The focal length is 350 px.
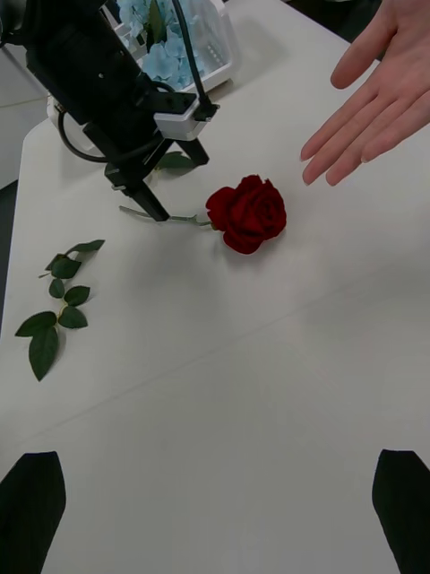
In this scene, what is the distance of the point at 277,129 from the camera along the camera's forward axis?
55.1 centimetres

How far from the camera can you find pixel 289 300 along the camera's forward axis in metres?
0.391

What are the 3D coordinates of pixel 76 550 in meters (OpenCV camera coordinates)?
(-0.133, 0.260, 0.345)

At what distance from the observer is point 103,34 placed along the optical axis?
0.304 meters

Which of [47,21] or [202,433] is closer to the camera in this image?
[47,21]

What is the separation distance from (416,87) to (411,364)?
0.222 meters

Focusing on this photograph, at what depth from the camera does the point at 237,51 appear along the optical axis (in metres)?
0.623

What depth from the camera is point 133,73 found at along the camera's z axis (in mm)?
333

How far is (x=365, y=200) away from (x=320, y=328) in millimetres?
173

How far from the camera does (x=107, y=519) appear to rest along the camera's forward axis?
34.8 cm

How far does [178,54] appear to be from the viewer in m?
0.675

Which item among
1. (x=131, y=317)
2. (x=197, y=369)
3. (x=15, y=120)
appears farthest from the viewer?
(x=15, y=120)

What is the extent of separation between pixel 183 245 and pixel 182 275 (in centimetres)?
5.3

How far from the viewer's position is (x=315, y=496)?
0.290 metres

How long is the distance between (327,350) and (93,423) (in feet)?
0.912

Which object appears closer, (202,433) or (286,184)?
(202,433)

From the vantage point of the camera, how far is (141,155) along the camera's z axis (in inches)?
14.23

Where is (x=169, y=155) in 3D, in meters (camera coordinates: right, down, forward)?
(-0.072, -0.233, 0.618)

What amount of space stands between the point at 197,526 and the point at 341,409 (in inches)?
6.57

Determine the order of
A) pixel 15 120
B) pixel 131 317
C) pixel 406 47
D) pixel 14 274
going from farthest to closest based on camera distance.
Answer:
1. pixel 15 120
2. pixel 14 274
3. pixel 131 317
4. pixel 406 47

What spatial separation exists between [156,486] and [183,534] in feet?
0.162

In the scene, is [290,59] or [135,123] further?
[290,59]

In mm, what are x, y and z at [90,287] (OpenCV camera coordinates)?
(-183, -1, 535)
